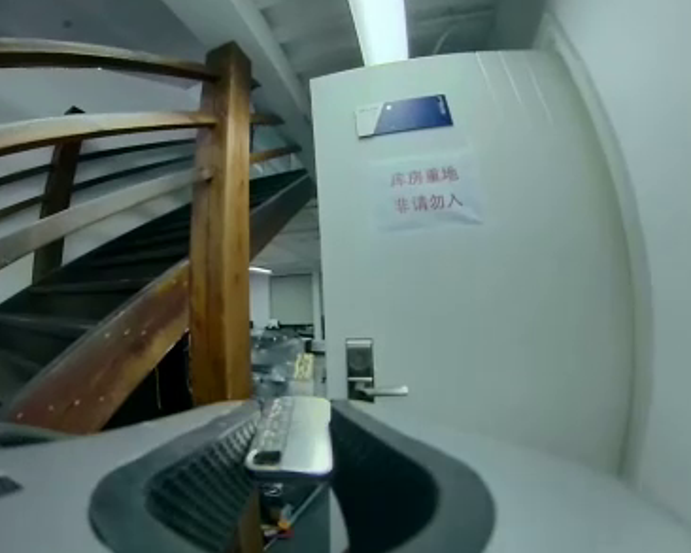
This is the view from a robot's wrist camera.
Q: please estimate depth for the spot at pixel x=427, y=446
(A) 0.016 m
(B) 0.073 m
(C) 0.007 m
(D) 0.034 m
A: B
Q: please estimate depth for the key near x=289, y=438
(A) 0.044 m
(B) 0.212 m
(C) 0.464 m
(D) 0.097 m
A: D
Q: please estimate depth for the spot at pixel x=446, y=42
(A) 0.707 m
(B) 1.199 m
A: B
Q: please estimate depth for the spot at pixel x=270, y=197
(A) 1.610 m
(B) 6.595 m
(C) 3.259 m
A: A
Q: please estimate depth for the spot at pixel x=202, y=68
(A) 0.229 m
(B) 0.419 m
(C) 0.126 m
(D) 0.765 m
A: D
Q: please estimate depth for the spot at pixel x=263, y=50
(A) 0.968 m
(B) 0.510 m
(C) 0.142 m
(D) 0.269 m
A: A
